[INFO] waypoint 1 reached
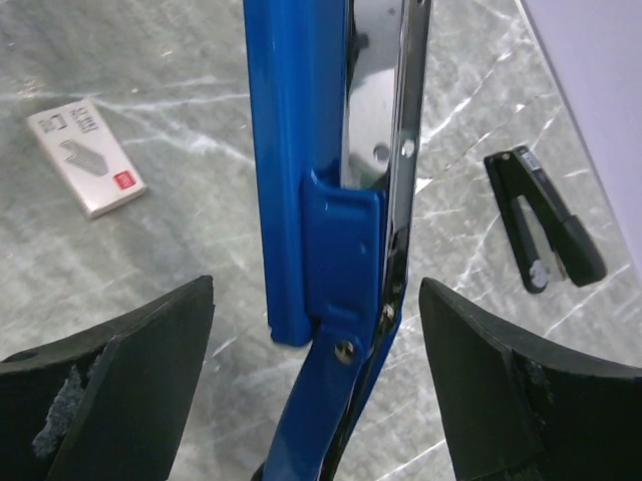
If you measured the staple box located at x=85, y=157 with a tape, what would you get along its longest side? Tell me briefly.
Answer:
Probably 56 mm.
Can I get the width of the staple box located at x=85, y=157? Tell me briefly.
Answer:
Something like 32 mm.
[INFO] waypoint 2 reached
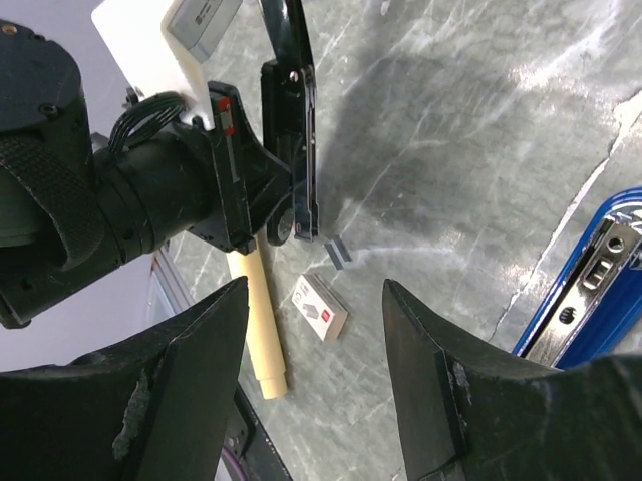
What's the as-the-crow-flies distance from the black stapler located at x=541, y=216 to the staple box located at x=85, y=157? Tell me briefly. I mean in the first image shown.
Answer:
Straight line: 371 mm.
